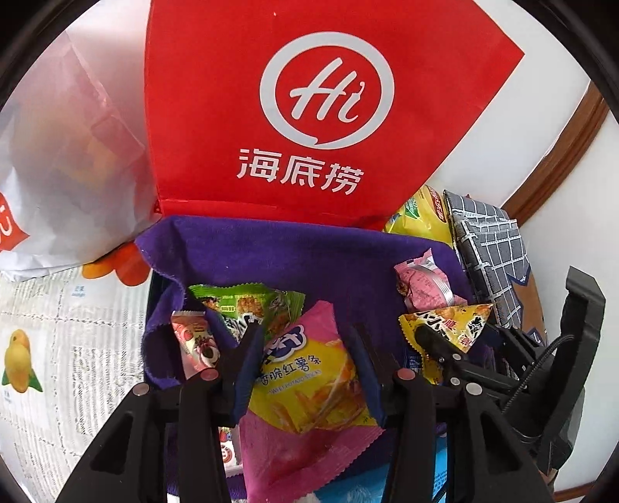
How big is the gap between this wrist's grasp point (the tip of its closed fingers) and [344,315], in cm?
9.0

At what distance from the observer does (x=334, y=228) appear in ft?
0.722

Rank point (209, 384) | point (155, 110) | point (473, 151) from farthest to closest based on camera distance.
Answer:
1. point (473, 151)
2. point (155, 110)
3. point (209, 384)

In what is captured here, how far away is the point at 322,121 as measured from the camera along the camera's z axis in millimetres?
132

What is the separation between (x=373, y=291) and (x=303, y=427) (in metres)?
0.174

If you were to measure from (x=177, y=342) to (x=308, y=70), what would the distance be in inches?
7.37

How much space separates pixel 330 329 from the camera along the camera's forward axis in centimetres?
10.5

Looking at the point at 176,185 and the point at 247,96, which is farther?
the point at 176,185

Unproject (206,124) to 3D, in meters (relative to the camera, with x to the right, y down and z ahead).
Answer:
(-0.062, -0.090, 0.120)

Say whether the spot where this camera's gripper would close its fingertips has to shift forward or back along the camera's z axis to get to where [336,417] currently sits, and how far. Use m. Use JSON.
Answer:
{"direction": "back", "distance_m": 0.043}

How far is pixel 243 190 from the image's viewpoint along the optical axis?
17.5 centimetres

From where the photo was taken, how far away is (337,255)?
0.237m

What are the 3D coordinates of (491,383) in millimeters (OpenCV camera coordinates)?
(124, 76, 108)

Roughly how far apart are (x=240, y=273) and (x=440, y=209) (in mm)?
291

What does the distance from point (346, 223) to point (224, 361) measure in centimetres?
17.5

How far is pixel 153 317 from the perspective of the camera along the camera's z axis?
0.424 ft

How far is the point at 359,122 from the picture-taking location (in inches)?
5.24

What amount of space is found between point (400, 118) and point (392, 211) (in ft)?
0.331

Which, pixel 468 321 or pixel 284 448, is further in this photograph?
pixel 468 321

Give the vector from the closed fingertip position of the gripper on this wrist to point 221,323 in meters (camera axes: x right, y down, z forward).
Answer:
(-0.063, 0.006, 0.039)

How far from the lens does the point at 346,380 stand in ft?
0.298

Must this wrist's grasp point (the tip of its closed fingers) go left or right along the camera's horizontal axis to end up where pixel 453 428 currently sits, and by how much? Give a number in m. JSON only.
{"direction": "right", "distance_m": 0.050}

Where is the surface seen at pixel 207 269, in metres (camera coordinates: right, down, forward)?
(-0.085, 0.001, 0.194)

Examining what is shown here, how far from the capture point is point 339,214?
211mm

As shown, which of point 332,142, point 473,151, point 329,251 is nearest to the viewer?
point 332,142

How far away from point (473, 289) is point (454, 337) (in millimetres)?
156
